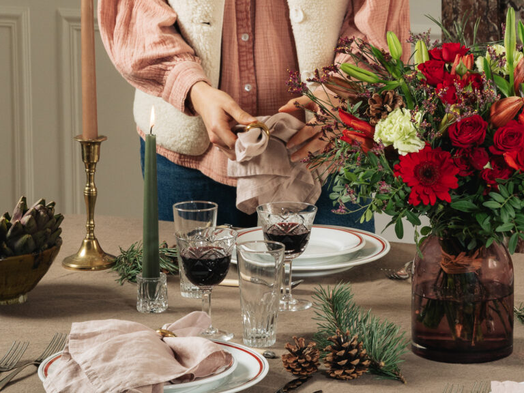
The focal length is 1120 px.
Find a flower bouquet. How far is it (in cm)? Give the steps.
Location: (469, 166)
Edges: (449, 34), (499, 356)
Apparent size = √((499 - 449)² + (356 - 34)²) = 326 px
Physical size ≈ 42.4 cm
Depth = focal length × physical size / apparent size = 1120 × 42.4 / 326 = 145.7 cm
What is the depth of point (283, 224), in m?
1.705
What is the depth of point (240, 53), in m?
2.268
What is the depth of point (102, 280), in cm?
182.5
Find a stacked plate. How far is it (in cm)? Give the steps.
Location: (331, 250)
Edges: (237, 241), (388, 250)
Apparent size = √((388 - 237)² + (250 - 241)²) = 151 px
Physical size ≈ 26.3 cm
Depth = focal length × physical size / apparent size = 1120 × 26.3 / 151 = 195.1 cm
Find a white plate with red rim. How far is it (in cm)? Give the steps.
Location: (213, 384)
Edges: (39, 373), (267, 371)
Apparent size = √((267 - 39)² + (373 - 371)²) = 228 px
Physical size ≈ 28.5 cm
Depth = focal length × physical size / apparent size = 1120 × 28.5 / 228 = 140.0 cm
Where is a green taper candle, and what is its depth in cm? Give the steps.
Location: (151, 207)
Edges: (151, 109), (151, 277)
Apparent size = 277 - 109 = 168 px
Physical size ≈ 25.4 cm
Depth = focal length × physical size / apparent size = 1120 × 25.4 / 168 = 169.3 cm
